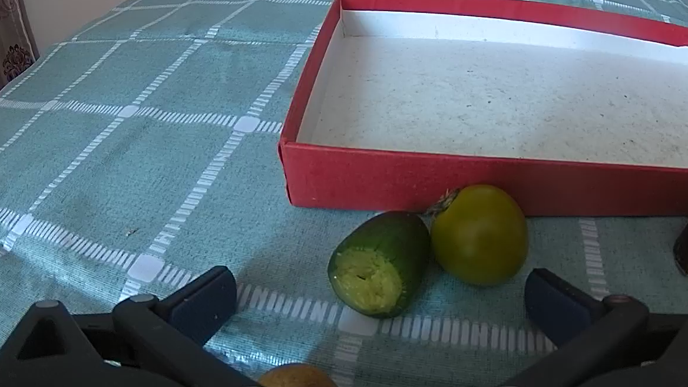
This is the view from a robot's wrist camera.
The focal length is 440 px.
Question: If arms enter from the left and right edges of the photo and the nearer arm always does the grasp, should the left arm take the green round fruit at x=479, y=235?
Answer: No.

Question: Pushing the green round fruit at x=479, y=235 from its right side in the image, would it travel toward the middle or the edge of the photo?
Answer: The middle.

